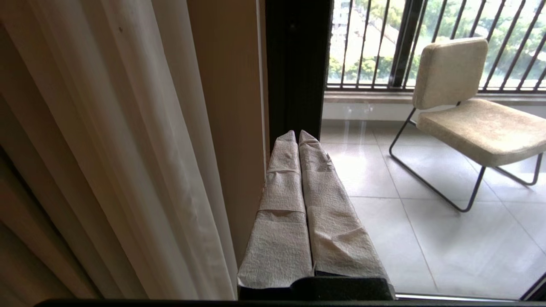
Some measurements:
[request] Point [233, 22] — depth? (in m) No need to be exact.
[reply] approx. 0.4 m
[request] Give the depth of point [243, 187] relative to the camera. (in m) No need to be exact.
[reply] approx. 0.6 m
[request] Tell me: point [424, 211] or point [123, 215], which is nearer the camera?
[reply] point [123, 215]
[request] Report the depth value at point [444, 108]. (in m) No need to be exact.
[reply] approx. 1.8 m
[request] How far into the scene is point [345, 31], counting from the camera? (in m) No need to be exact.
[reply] approx. 2.0 m
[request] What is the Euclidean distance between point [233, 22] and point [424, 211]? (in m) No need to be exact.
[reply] approx. 1.5 m
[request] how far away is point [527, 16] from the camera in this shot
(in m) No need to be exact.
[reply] approx. 1.8 m
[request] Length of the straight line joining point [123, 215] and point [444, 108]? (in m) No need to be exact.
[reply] approx. 1.9 m
